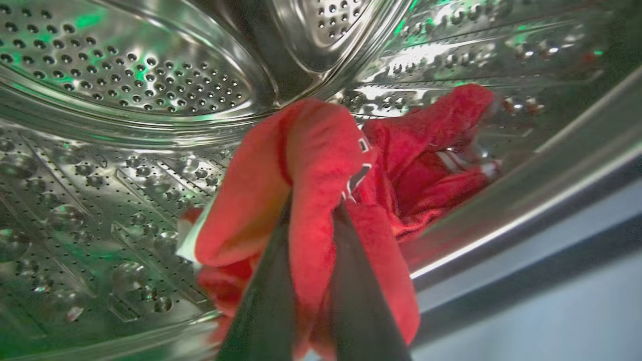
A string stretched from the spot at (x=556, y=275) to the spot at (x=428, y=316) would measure 7.3 cm.
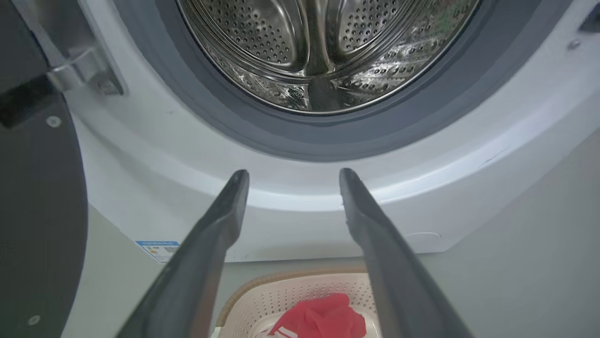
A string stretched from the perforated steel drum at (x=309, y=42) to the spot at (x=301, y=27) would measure 3.8 cm.
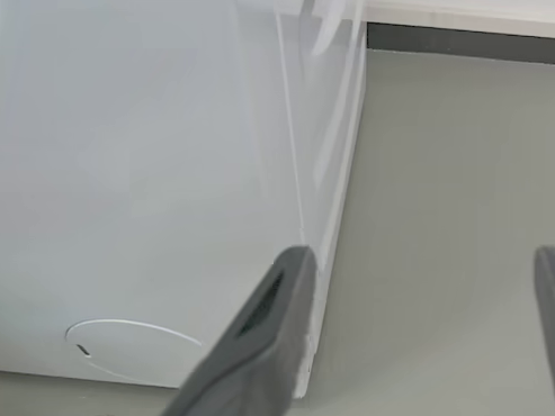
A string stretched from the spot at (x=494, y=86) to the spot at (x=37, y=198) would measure 66.8 cm.
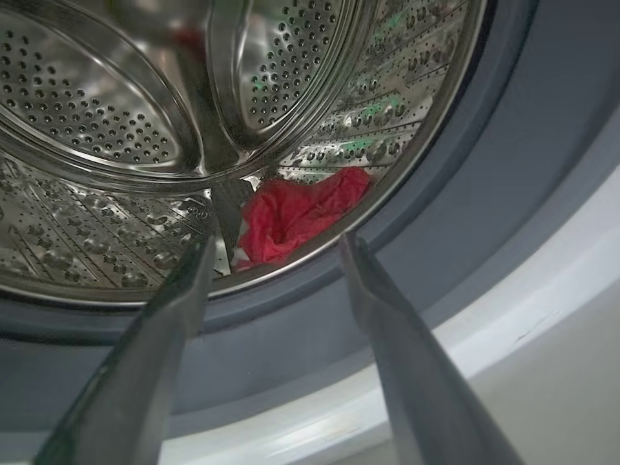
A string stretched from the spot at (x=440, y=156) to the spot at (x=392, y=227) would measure 5.8 cm.
